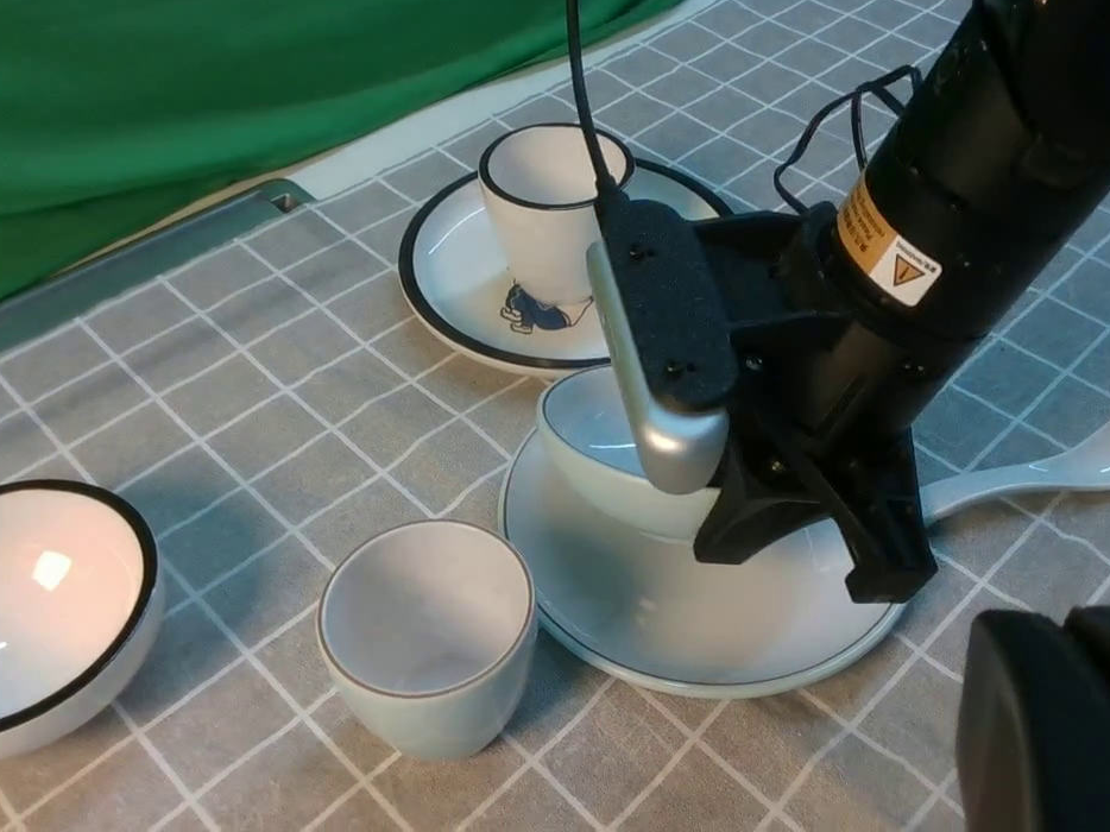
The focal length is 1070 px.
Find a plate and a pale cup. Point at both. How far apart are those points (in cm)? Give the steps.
Plate: pixel (706, 631), depth ≈ 43.7 cm
Pale cup: pixel (426, 607), depth ≈ 41.0 cm
Gap across the image ≈ 11.0 cm
Depth gap = 43.7 - 41.0 = 2.7 cm
Total distance = sqrt(gap across the image^2 + depth gap^2) = sqrt(11.0^2 + 2.7^2) = 11.3 cm
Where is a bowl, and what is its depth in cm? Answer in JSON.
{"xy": [14, 580], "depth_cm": 42.2}
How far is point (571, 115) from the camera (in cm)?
72.1
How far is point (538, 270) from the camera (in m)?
0.547
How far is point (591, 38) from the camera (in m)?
0.783
